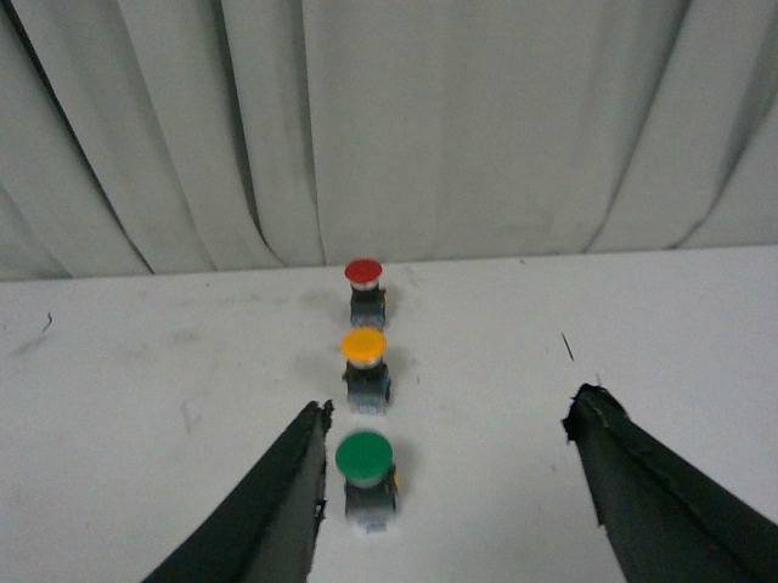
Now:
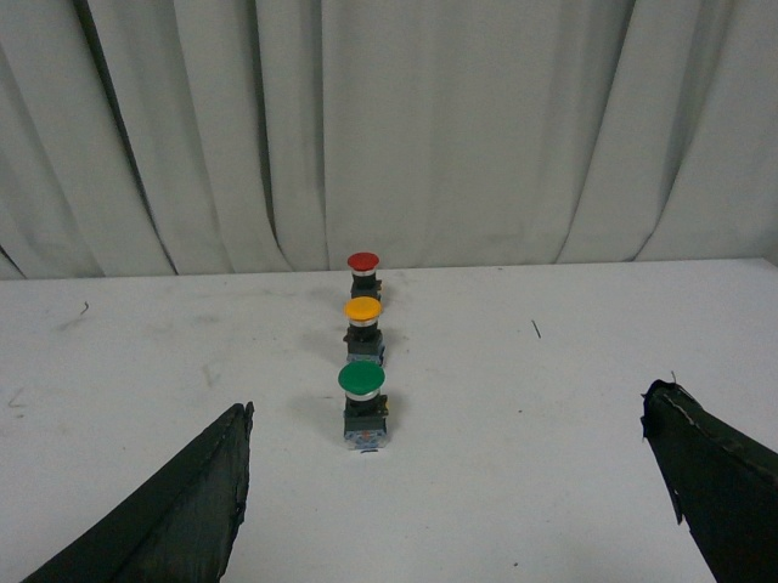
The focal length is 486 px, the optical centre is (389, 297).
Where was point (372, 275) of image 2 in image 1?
[374, 287]
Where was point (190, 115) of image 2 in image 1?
[143, 95]
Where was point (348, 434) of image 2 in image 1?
[350, 510]
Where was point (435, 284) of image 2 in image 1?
[448, 284]
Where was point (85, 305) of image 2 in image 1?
[48, 318]
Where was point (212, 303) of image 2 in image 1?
[191, 313]
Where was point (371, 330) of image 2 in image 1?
[374, 371]
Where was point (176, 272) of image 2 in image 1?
[151, 271]
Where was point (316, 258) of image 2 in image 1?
[310, 253]
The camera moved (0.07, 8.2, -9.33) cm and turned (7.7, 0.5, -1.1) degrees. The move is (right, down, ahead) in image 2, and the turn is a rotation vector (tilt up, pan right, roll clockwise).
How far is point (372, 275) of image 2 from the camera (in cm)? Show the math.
Same point in image 1: (374, 287)
Lens distortion: small
Without the rotation = (374, 287) rotated by (-7.7, -0.5, 1.1) degrees = (369, 352)
Disparity in y = 352 - 275 = 77 px
Pixels from centre = 352 - 297 = 55 px
Depth = (focal length * move down - pixels from centre * move ahead) / disparity = (486 * 8.2 - 55 * (-9.33)) / 77 = (3985.2 - (-513.15)) / 77 = 4498.35 / 77 = 58.4 cm
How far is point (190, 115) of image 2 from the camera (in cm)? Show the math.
Same point in image 1: (143, 95)
Lens distortion: small
Without the rotation = (143, 95) rotated by (-7.7, -0.5, 1.1) degrees = (152, 163)
Disparity in y = 163 - 115 = 48 px
Pixels from centre = 163 - 297 = -134 px
Depth = (focal length * move down - pixels from centre * move ahead) / disparity = (486 * 8.2 - (-134) * (-9.33)) / 48 = (3985.2 - 1250.22) / 48 = 2734.98 / 48 = 57.0 cm
